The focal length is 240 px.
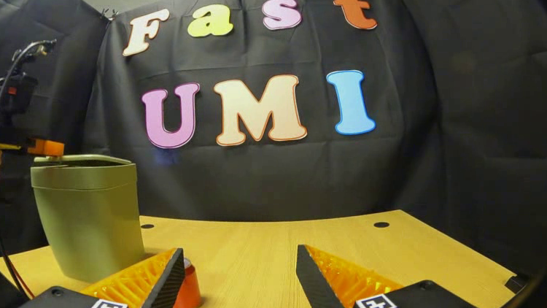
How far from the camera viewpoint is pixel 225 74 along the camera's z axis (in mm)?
969

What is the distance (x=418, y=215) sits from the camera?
872mm

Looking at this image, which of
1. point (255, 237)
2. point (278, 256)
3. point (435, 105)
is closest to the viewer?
point (278, 256)

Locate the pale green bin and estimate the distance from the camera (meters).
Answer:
(89, 217), 0.309 meters

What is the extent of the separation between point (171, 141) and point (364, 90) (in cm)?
84.7

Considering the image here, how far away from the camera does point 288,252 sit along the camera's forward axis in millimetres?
584

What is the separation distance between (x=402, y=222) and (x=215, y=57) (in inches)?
42.05

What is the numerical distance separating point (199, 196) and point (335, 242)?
591 mm

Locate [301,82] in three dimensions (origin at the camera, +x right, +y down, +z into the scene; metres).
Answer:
(0.123, -0.328, 0.943)

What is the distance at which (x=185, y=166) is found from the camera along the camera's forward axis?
0.960m

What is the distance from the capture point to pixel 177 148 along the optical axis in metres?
0.965

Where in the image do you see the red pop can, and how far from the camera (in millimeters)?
(189, 289), 294 millimeters

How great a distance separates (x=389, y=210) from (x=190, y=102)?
3.231ft

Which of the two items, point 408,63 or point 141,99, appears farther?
point 141,99

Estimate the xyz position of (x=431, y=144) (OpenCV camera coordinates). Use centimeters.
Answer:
(68.8, -5.1, 87.6)

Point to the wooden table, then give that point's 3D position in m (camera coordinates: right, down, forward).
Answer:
(282, 255), at (0.032, 0.295, 0.570)

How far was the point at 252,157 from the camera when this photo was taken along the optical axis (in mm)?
936

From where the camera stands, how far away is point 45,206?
10.78 inches

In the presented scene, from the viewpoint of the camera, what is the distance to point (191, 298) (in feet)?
0.977

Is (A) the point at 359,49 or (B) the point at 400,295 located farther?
(A) the point at 359,49
